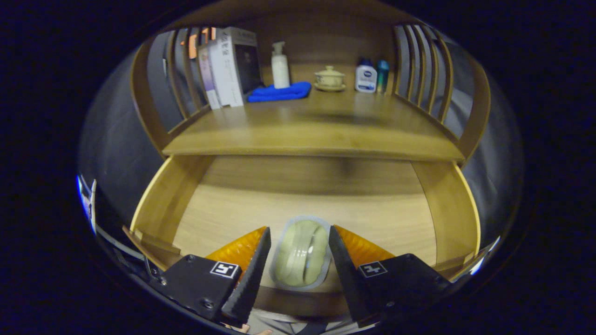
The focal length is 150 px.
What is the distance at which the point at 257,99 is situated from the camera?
29.6 centimetres

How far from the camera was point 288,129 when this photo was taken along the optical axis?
0.622 feet

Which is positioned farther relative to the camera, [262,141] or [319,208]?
[319,208]

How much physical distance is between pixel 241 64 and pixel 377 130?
0.334 meters

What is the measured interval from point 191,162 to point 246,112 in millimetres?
166

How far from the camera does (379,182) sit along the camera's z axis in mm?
259

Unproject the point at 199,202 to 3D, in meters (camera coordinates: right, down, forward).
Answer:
(-0.211, 0.078, 0.245)

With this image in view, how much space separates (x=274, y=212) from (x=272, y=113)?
0.192m

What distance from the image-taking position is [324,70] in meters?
0.342

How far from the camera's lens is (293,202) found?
0.796 ft

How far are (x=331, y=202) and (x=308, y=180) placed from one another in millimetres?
64

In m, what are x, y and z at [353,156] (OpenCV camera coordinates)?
(0.057, -0.016, 0.159)

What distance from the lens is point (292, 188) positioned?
265 mm

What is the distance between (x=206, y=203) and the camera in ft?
0.806

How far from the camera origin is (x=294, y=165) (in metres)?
0.306

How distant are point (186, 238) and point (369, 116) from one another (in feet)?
1.347

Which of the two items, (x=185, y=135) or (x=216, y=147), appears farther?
(x=185, y=135)

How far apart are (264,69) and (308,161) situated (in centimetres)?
35.6

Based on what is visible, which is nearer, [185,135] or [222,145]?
[222,145]

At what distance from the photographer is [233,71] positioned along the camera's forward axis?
22.8cm

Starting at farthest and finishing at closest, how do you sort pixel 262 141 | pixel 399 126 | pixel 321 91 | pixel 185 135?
pixel 321 91
pixel 185 135
pixel 399 126
pixel 262 141

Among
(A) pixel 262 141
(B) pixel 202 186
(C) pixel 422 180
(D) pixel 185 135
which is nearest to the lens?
(A) pixel 262 141

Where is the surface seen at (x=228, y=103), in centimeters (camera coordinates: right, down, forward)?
(-17.9, -18.4, 29.7)
